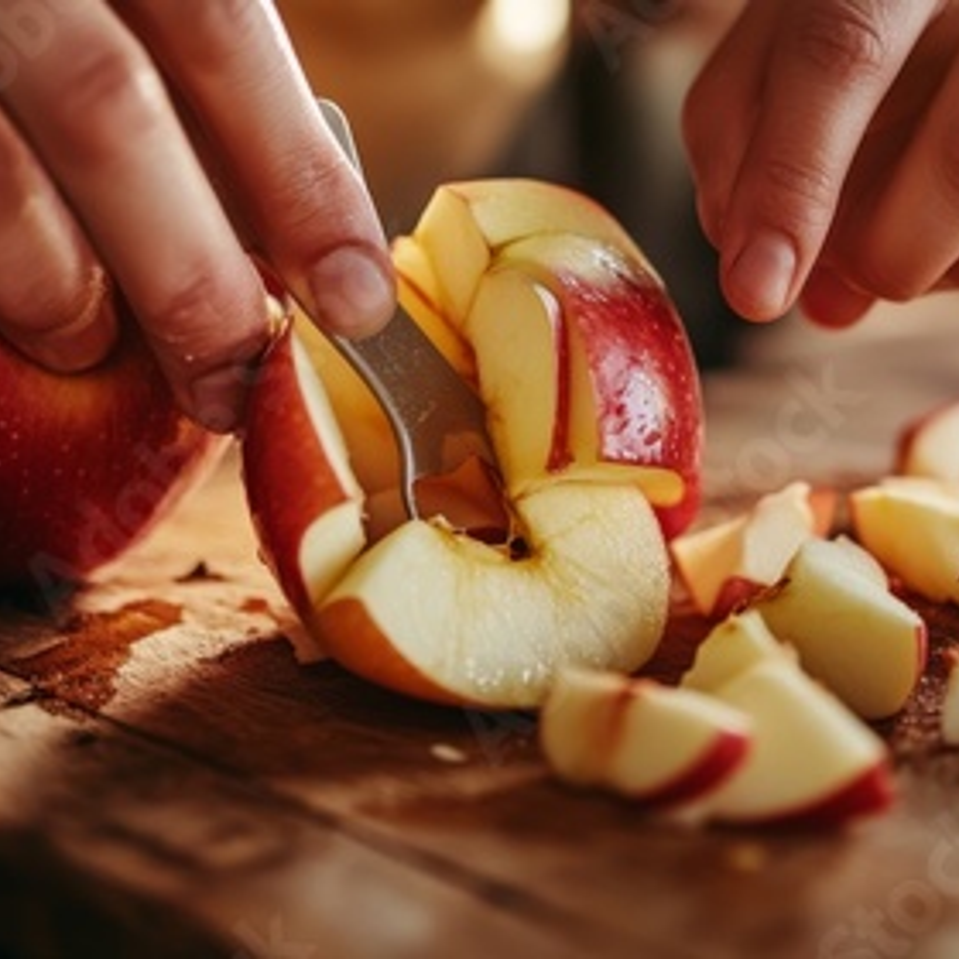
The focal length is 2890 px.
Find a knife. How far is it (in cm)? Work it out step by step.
Location: (412, 378)
Endpoints: (320, 101), (443, 470)
Size in the image = sqrt((443 - 320)**2 + (470 - 101)**2) = 389 px
Physical size ~ 6.3 cm
Distance = focal length * physical size / size in the image = 2890 * 6.3 / 389 = 46.8 cm
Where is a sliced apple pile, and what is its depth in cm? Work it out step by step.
Location: (546, 470)
Endpoints: (402, 690), (594, 203)
Size in the image = sqrt((594 - 402)**2 + (690 - 203)**2) = 523 px
Physical size ~ 8.4 cm
Distance = focal length * physical size / size in the image = 2890 * 8.4 / 523 = 46.4 cm
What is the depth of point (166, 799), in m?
0.411
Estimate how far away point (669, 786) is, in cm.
40.0
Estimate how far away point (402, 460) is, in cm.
45.9
